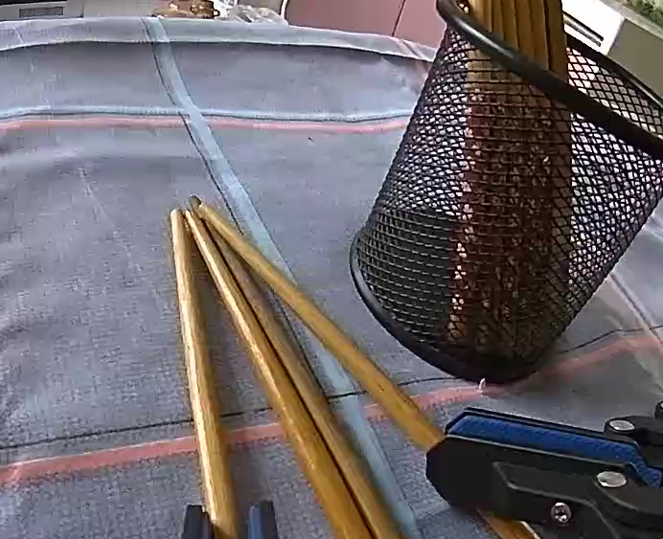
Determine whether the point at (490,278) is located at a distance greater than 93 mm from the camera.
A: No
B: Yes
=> B: Yes
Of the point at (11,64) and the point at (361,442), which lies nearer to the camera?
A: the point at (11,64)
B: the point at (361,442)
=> B: the point at (361,442)
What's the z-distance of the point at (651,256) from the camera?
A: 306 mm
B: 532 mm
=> A: 306 mm
